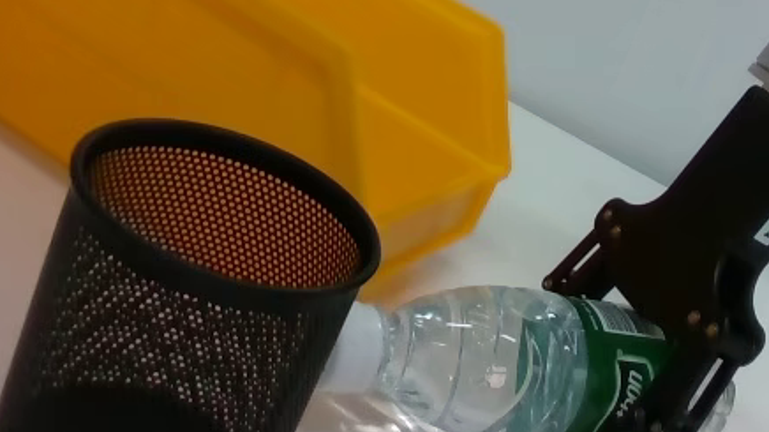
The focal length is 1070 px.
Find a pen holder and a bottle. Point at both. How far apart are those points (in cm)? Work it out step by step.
Pen holder: at (175, 355), depth ~ 26.7 cm
Bottle: at (475, 371), depth ~ 37.5 cm
Offset in the image plane ~ 7.7 cm
Depth offset = 37.5 - 26.7 = 10.8 cm
Straight-line distance = sqrt(offset in the image plane**2 + depth offset**2) = sqrt(7.7**2 + 10.8**2) = 13.3 cm
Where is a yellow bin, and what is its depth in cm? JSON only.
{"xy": [281, 53], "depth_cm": 41.0}
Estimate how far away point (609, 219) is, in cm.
44.2
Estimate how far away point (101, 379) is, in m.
0.271
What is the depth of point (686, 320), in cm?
40.1
